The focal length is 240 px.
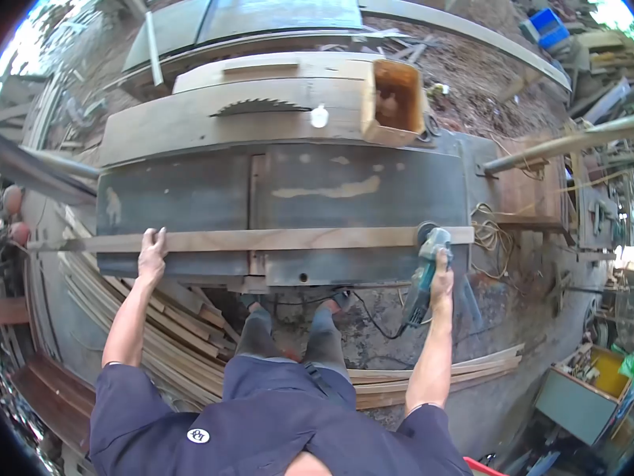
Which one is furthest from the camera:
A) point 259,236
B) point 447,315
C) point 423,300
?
point 259,236

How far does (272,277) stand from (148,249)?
337 mm

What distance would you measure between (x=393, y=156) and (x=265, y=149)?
34.3cm

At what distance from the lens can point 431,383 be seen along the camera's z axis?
1.250 ft

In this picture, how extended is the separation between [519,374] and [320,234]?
8.110ft

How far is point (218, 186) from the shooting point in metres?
0.594

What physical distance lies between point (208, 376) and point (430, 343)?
140.6 cm

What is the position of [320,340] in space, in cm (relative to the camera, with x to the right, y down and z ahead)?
(1.1, 37.8, 84.6)

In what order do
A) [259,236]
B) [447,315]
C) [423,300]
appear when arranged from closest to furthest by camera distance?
1. [447,315]
2. [423,300]
3. [259,236]

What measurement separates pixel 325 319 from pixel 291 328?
0.295m

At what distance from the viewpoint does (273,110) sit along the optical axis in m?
0.544

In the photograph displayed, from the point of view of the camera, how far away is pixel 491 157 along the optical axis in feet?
4.698

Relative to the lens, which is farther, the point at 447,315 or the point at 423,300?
the point at 423,300

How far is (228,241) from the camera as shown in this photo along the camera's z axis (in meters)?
0.585

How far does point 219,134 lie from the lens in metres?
0.557

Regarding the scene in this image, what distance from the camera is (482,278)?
4.712 feet

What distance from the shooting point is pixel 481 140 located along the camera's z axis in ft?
4.461

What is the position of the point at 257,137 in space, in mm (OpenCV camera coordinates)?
(-155, -257, 577)

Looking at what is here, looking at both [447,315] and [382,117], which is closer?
[447,315]

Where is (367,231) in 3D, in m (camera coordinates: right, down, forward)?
(0.124, -0.015, 0.591)

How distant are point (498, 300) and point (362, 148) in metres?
1.693

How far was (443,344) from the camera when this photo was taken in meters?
0.426
